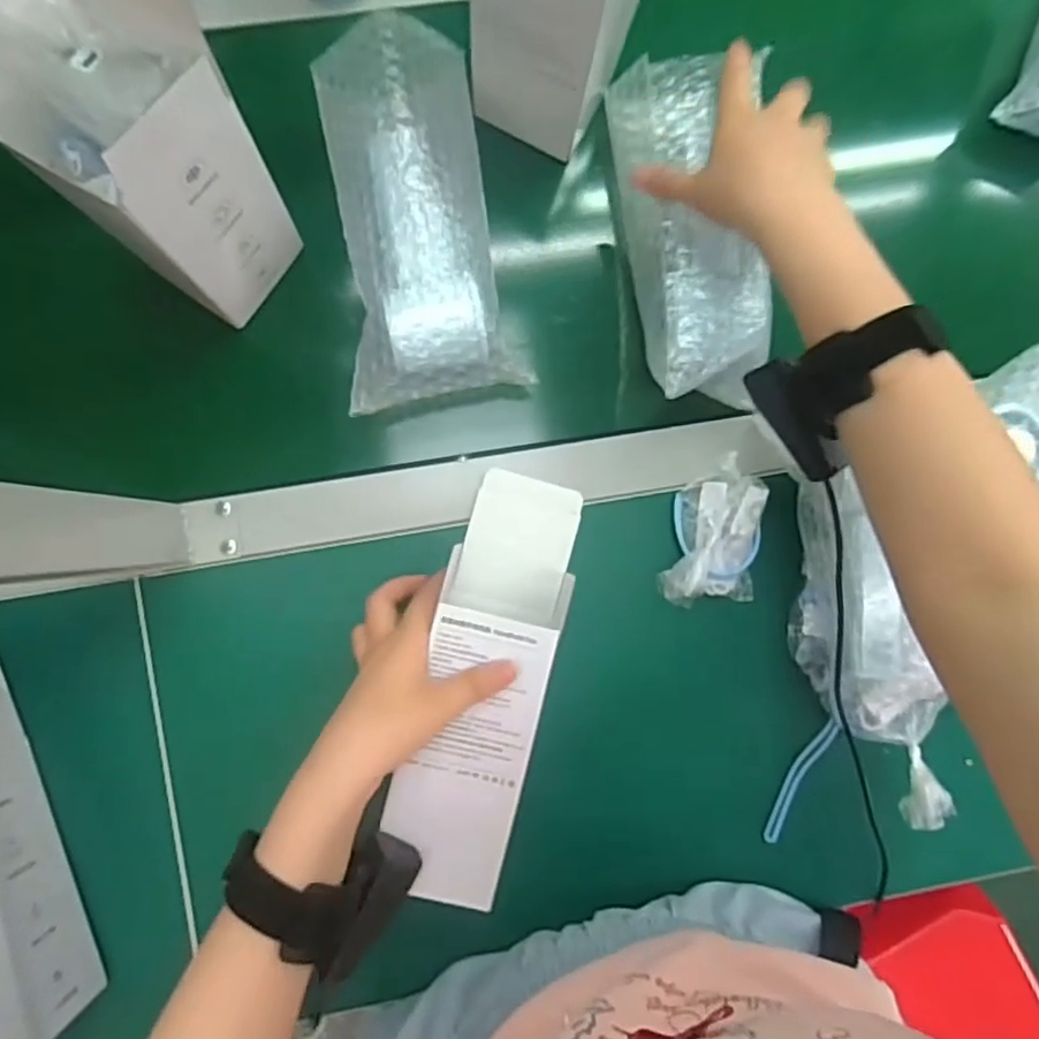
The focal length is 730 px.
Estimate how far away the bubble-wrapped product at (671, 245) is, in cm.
45.5
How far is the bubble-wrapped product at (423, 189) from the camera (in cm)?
44.7
